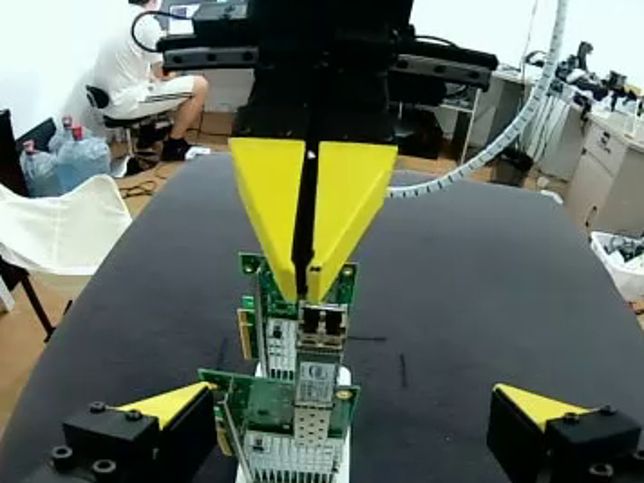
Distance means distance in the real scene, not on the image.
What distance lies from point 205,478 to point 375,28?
0.965ft

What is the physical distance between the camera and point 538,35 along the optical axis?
7.266ft

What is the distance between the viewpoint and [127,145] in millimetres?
2277

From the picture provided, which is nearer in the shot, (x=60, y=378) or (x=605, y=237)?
(x=60, y=378)

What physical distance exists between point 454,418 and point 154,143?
8.888 ft

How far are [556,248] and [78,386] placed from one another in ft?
2.037

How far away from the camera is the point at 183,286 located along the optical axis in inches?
15.34

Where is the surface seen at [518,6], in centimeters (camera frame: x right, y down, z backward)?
(139.5, -174.8, -212.6)

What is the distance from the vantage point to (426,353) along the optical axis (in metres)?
0.339

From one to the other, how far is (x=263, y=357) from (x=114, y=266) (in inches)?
10.36

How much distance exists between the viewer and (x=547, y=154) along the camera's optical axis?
2.153 meters

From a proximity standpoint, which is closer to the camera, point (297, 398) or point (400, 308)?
point (297, 398)

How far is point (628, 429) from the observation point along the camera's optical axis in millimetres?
55

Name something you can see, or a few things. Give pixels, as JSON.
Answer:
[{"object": "silvery port", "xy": [324, 330]}]

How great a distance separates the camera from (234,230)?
474mm

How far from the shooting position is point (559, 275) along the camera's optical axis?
44.0cm

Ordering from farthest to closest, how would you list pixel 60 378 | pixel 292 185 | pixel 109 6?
pixel 109 6, pixel 60 378, pixel 292 185

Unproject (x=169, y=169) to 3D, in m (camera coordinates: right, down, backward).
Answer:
(-0.969, -0.457, -2.242)
